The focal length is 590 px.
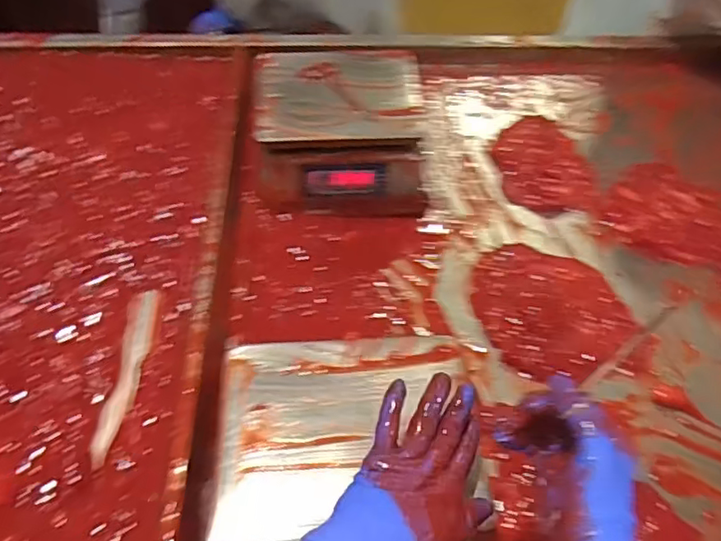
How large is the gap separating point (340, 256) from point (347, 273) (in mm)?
29

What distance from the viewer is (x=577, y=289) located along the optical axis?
760mm

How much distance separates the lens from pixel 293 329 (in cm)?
71.7

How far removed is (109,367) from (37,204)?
0.282m

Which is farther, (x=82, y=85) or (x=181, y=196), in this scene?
(x=82, y=85)

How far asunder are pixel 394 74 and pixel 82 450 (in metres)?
0.630

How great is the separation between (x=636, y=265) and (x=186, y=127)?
684 mm

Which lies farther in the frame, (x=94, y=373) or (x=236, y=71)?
(x=236, y=71)

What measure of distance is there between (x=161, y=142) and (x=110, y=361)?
348mm

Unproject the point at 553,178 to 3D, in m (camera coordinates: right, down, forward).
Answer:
(0.292, -0.138, 0.884)

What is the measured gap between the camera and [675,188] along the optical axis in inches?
35.29

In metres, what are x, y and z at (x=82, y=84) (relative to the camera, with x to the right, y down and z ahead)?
(-0.457, -0.307, 0.965)

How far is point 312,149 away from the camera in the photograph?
30.29 inches

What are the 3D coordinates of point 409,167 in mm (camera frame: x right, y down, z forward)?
(68, -143, 812)

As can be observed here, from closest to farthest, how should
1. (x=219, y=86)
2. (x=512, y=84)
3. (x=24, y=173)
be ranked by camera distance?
1. (x=24, y=173)
2. (x=219, y=86)
3. (x=512, y=84)

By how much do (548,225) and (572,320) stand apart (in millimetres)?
180

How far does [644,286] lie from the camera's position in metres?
0.802

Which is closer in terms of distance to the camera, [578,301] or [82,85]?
[578,301]

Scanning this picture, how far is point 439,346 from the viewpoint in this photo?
23.06 inches

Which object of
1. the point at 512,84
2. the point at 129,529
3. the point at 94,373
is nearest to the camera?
the point at 129,529

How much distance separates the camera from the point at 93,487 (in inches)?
23.12

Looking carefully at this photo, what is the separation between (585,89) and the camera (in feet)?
3.295

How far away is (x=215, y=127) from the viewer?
0.877 meters
